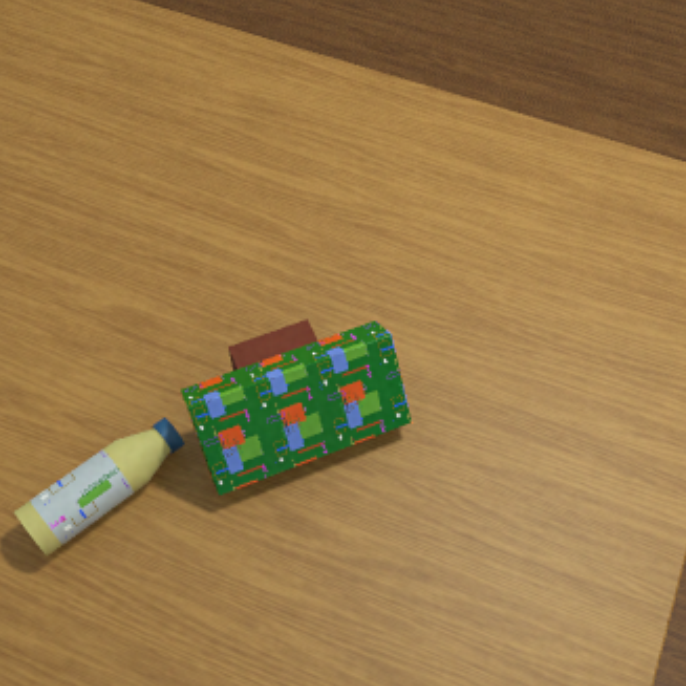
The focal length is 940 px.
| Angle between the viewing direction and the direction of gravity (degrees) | 32 |
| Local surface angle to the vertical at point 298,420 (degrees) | 36 |
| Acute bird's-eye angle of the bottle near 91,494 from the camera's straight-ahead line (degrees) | 50 |
